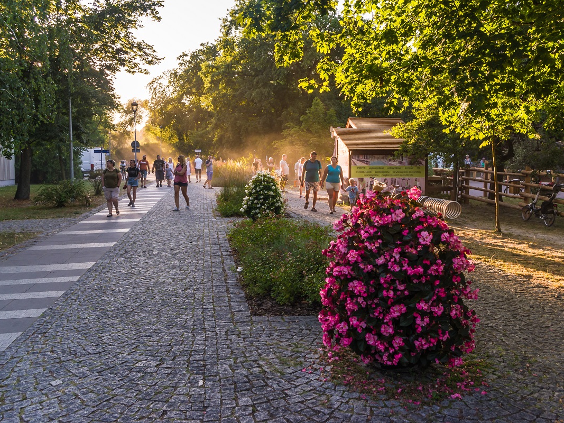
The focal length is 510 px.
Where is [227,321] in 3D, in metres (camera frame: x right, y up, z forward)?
(-0.58, -1.17, 5.47)

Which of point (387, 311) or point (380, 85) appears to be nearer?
point (387, 311)

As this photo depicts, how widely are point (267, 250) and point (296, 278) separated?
155 centimetres

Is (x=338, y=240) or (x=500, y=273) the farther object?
(x=500, y=273)

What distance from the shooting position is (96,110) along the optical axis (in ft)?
93.5

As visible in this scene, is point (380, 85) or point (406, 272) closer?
point (406, 272)

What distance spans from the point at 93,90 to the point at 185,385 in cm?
2224

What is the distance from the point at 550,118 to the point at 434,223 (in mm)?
6754

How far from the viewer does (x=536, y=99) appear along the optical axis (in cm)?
742

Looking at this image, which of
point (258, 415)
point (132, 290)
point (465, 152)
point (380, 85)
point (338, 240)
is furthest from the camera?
point (465, 152)

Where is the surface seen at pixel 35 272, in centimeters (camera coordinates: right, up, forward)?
(-391, -97, 825)

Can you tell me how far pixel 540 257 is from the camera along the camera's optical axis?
964 cm

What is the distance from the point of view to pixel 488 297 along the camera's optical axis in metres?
6.55

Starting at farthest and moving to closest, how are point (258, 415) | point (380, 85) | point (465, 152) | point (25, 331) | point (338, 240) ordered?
point (465, 152), point (380, 85), point (25, 331), point (338, 240), point (258, 415)

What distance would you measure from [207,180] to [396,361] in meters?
25.8

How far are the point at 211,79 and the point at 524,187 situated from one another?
29354 millimetres

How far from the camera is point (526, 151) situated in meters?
16.8

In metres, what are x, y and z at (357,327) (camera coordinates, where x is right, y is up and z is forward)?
(0.57, -0.88, 3.87)

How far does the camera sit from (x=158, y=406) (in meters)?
3.65

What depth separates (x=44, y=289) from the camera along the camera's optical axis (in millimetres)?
7196

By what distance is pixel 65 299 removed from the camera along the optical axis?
262 inches

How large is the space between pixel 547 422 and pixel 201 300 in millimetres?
4062

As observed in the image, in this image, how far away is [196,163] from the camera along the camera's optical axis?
3402cm
